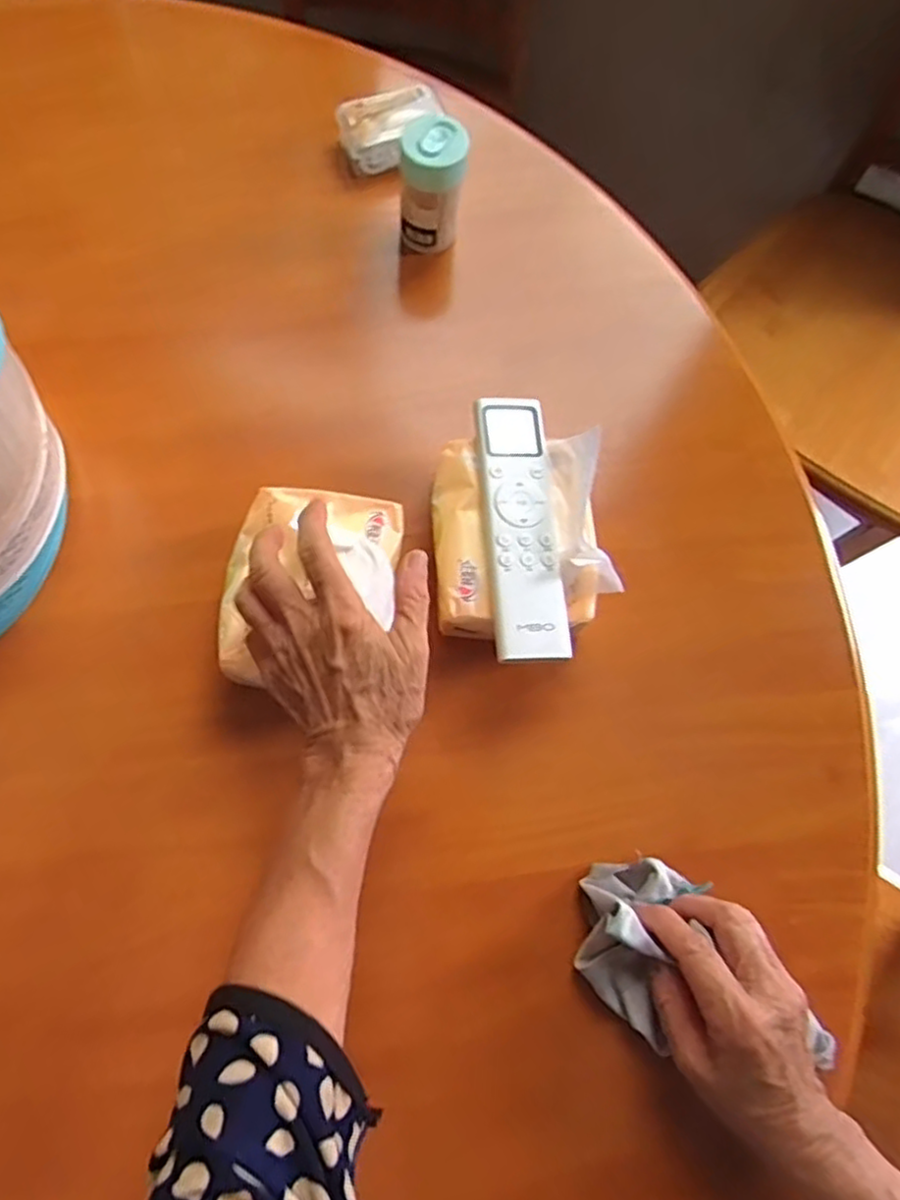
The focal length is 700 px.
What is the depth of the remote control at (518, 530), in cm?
43.8
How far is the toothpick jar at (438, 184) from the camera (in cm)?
52.6
